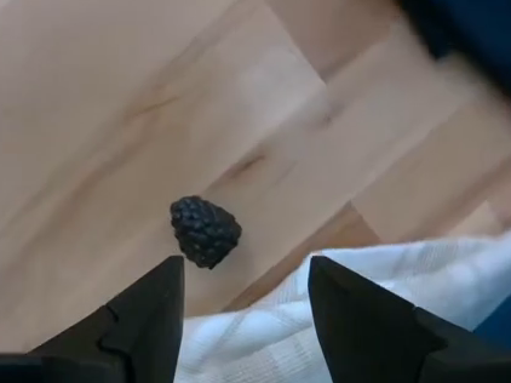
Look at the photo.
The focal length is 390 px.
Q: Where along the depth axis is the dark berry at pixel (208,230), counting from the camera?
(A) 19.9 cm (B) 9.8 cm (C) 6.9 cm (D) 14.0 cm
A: (D)
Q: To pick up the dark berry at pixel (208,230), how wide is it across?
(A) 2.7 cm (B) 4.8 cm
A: (A)
